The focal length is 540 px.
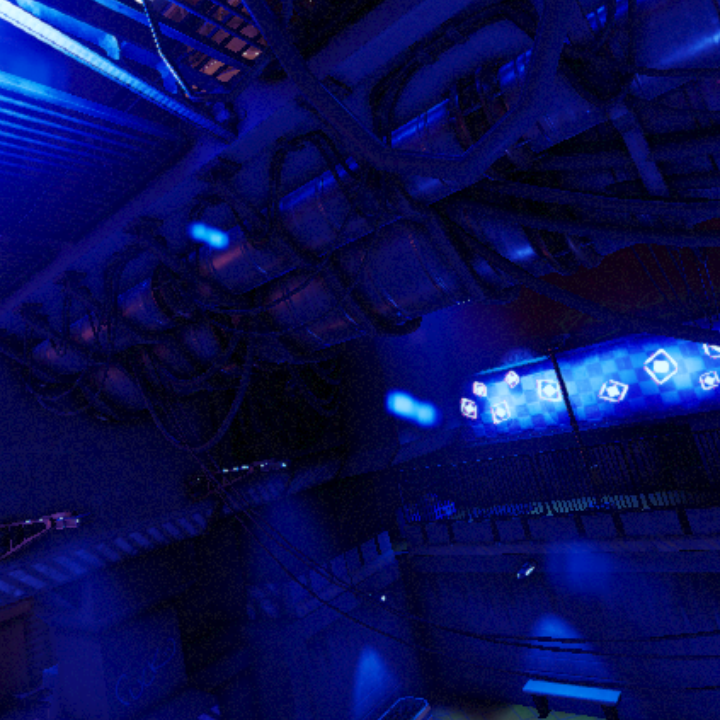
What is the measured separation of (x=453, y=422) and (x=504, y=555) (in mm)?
7636

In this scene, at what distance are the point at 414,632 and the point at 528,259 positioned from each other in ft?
54.4

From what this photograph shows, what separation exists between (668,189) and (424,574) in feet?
54.8

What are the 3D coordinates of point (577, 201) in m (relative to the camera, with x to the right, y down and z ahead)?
(1.96, -1.47, 5.13)

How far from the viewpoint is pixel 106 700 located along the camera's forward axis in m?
11.6

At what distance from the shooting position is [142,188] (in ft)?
20.1

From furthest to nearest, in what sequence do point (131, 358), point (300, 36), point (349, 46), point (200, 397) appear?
point (200, 397)
point (131, 358)
point (300, 36)
point (349, 46)

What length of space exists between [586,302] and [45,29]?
5221 millimetres

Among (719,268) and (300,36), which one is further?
(719,268)

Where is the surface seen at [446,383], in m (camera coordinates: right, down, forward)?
(3.71, 0.93, 25.14)

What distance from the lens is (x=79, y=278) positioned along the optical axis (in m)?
7.58

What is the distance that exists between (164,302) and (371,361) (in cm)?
1370

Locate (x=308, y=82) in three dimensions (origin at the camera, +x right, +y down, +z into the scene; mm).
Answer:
(-175, -937, 1745)

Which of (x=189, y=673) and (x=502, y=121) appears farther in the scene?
(x=189, y=673)

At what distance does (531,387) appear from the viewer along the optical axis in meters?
23.5

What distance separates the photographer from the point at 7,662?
83.4 ft

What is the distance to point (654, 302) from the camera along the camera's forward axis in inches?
849

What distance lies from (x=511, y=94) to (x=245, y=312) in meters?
3.39

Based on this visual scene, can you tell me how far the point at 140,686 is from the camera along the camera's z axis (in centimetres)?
1219

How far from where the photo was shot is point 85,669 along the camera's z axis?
12.0 metres

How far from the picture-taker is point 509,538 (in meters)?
17.8

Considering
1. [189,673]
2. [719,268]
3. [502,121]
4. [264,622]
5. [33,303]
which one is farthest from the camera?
[719,268]

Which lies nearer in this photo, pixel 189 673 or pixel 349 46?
pixel 349 46
